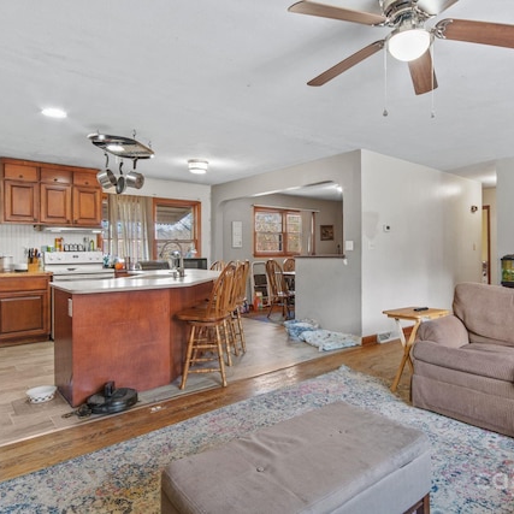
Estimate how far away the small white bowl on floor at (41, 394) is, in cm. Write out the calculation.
Edges: (26, 396), (56, 391)
Physical size ≈ 23.7 cm
Size in the image = sqrt((56 - 26)^2 + (396 - 391)^2) = 30 px
Focal length ≈ 380 px
Depth = focal length * physical size / size in the image = 380 * 23.7 / 30 = 300.2 cm
